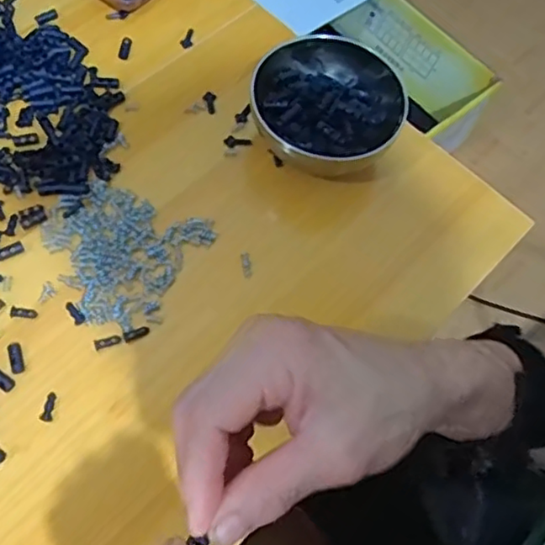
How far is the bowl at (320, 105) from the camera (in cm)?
47.8
